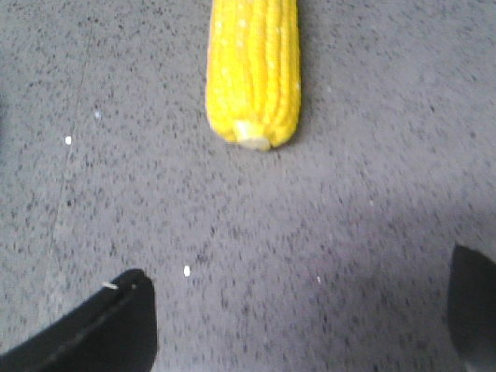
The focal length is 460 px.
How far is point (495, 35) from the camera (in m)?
0.29
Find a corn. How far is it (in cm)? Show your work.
Position in the image: (254, 74)
Opposite edges: (207, 55), (299, 55)
Span in pixels = 299 - 207 = 92 px
Physical span ~ 5.0 cm
Distance from the camera = focal length * physical span / span in pixels = 460 * 5.0 / 92 = 25.0 cm
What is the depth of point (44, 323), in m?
0.24
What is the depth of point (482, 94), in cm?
27.9
